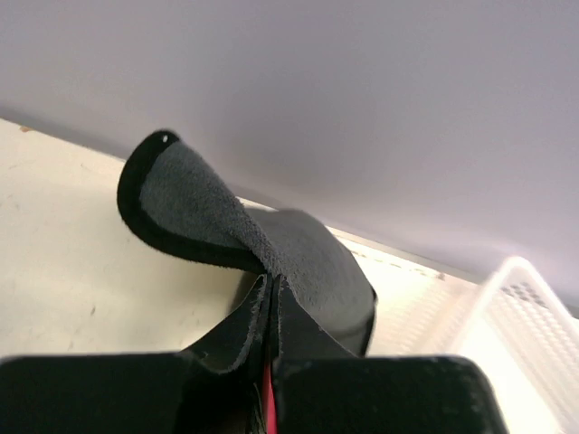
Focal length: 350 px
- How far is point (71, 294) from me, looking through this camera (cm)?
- About 33.3cm.
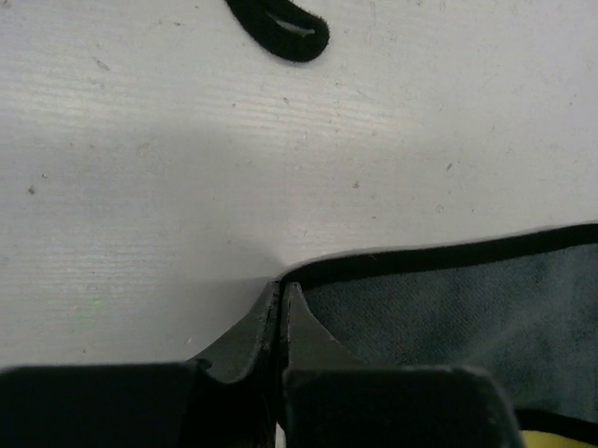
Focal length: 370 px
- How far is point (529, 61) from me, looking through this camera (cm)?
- About 15.9cm.
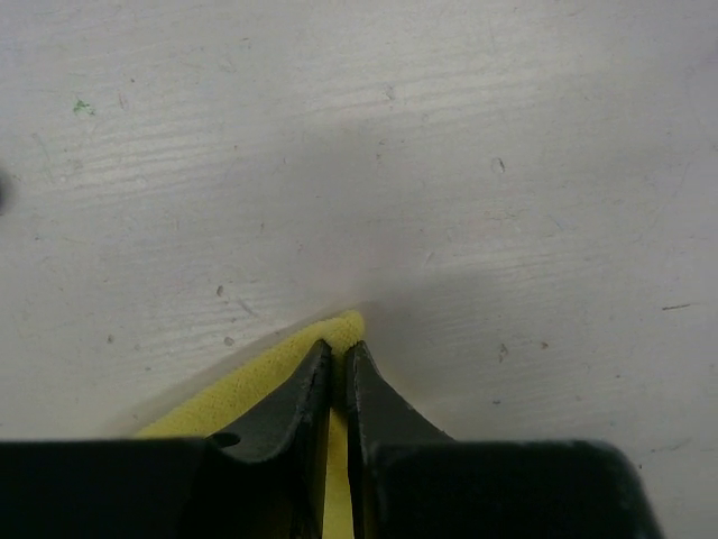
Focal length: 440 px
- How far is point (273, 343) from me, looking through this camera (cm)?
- About 15.5cm.
